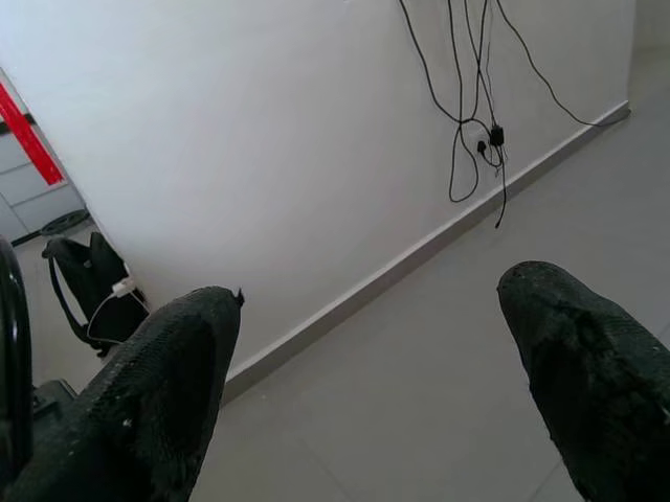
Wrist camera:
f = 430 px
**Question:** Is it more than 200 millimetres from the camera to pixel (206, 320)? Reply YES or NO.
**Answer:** NO

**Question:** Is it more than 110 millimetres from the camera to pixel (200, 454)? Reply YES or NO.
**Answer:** NO

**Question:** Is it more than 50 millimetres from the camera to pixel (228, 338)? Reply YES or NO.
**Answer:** YES

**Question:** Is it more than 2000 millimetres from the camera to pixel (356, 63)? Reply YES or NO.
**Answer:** NO

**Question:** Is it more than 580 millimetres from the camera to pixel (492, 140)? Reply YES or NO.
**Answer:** YES

